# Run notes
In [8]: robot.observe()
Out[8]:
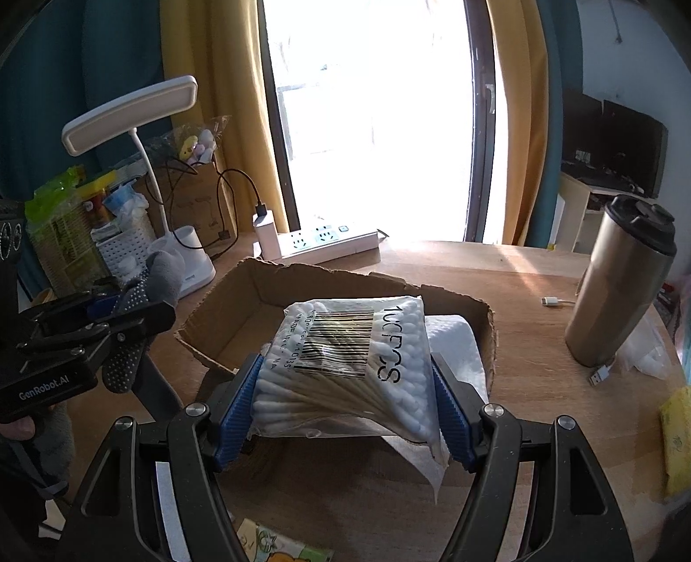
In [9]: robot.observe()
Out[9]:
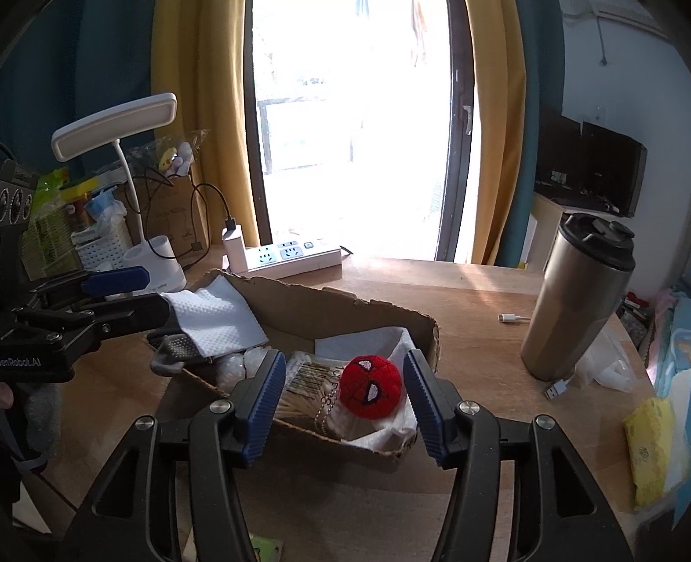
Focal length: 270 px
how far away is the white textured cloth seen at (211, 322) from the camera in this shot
roughly 24.4 cm

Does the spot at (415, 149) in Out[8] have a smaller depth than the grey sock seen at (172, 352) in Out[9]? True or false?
false

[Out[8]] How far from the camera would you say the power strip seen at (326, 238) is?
roughly 39.5 cm

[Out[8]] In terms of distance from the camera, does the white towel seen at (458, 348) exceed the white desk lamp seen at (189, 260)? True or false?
false

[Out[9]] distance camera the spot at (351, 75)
roughly 95.1 cm

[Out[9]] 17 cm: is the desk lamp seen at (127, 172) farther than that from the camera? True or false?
true

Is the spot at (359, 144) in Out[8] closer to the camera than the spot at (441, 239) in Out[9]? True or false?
true

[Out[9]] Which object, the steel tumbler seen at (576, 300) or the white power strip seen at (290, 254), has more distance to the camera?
the white power strip

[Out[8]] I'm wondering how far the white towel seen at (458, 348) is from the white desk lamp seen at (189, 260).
roughly 40.0 cm

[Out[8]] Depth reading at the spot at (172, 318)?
roughly 13.7 cm

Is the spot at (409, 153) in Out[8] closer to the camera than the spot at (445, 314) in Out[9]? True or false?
false

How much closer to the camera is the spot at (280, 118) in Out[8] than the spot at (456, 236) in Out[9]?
59.1 cm

